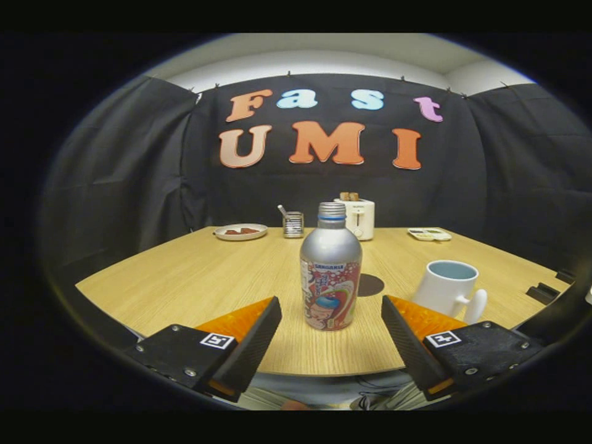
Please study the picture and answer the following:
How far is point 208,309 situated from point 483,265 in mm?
541

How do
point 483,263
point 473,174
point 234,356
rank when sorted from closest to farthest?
point 234,356 → point 483,263 → point 473,174

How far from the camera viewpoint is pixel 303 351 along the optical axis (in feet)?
0.530

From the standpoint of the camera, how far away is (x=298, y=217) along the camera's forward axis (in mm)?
666

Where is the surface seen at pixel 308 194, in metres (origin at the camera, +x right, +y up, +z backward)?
(0.051, 0.132, -0.839)

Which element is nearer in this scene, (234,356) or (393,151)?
(234,356)

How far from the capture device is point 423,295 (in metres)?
0.184

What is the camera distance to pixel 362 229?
59.5 cm

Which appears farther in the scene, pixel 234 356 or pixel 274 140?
pixel 274 140

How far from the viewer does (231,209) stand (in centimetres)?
91.6

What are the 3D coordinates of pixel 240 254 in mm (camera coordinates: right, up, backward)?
(-148, -96, -516)

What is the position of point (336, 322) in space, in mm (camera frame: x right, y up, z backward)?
(40, -123, -188)

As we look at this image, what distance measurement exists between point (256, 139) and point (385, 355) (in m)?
0.935

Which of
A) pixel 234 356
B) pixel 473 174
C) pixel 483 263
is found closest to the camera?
pixel 234 356

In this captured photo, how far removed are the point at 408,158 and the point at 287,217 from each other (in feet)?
1.925

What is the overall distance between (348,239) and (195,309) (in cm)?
24.8

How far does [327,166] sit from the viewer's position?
803 mm

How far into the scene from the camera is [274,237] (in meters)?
0.703

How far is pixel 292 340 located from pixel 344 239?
5.42 inches

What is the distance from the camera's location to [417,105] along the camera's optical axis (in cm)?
66.5

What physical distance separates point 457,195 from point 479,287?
71.4 cm

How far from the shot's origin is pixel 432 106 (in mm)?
650

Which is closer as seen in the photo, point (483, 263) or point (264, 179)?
point (483, 263)
